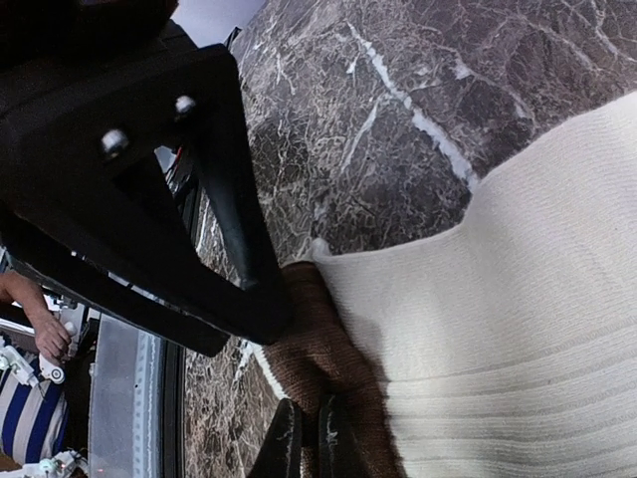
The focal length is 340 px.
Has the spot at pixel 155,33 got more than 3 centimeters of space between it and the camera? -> yes
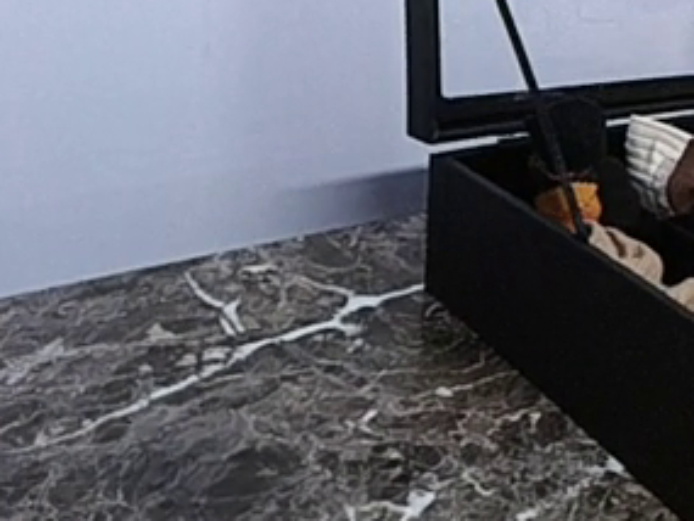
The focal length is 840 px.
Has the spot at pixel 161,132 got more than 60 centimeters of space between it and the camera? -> no
